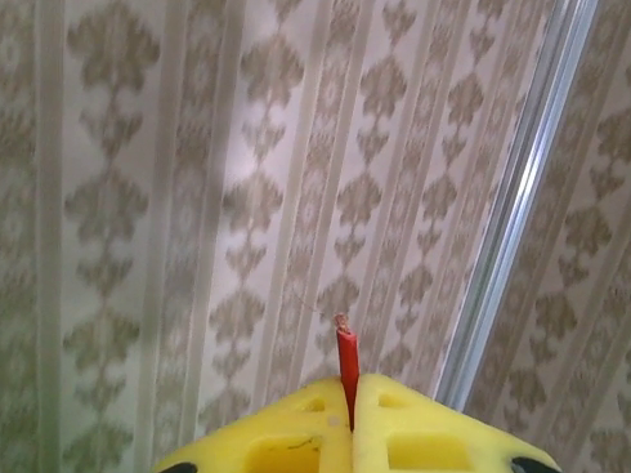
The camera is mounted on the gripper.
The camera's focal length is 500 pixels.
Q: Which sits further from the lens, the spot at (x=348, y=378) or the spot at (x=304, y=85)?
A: The spot at (x=304, y=85), I'd say.
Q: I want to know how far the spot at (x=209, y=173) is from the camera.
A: I'd estimate 19.1 inches.
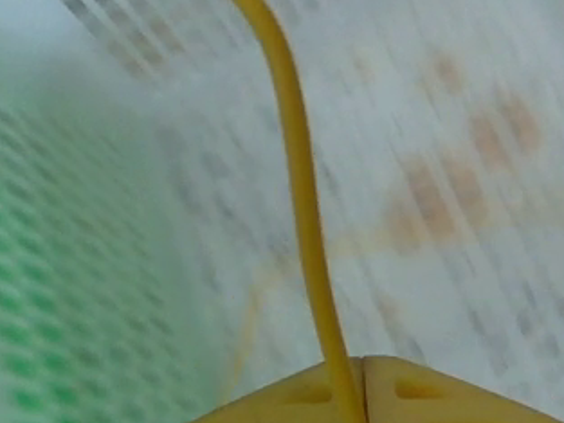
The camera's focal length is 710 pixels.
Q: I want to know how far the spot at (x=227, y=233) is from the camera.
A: I'd estimate 12.2 inches.
